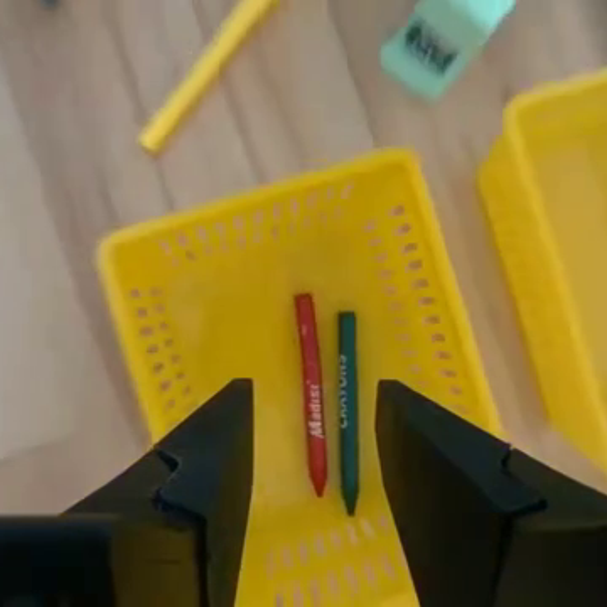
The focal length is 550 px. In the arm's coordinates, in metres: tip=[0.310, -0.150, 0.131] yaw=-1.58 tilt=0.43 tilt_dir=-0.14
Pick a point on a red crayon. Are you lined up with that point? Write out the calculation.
Red crayon: at (311, 413)
Going straight down, the gripper lands at: (278, 369)
Error right in the picture ~ 0.013 m
Error up in the picture ~ -0.018 m
Picture right, in the arm's axes = (cos(yaw), sin(yaw)) = (cos(-1.58), sin(-1.58)) = (-0.009, -1.000)
Picture up, in the arm's axes = (-sin(yaw), cos(yaw)) = (1.000, -0.009)
Move = error right * picture right + error up * picture up = 0.013 * (-0.009, -1.000) + (-0.018) * (1.000, -0.009) = (-0.018, -0.013) m
Target = tip + move = (0.310, -0.150) + (-0.018, -0.013) = (0.292, -0.163) m
Length of the move = sqrt((-0.018)**2 + (-0.013)**2) = 0.022 m
Lined up (within 0.02 m)? 0.022 >= 0.02, so no
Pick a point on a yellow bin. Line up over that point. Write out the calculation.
Yellow bin: at (191, 287)
Going straight down, the gripper lands at: (278, 369)
Error right in the picture ~ -0.037 m
Error up in the picture ~ 0.035 m
Picture right, in the arm's axes = (cos(yaw), sin(yaw)) = (cos(-1.58), sin(-1.58)) = (-0.009, -1.000)
Picture up, in the arm's axes = (-sin(yaw), cos(yaw)) = (1.000, -0.009)
Move = error right * picture right + error up * picture up = -0.037 * (-0.009, -1.000) + 0.035 * (1.000, -0.009) = (0.035, 0.037) m
Target = tip + move = (0.310, -0.150) + (0.035, 0.037) = (0.345, -0.113) m
Length of the move = sqrt(0.035**2 + 0.037**2) = 0.051 m
Lined up to begin with (within 0.02 m)? 0.051 >= 0.02, so no
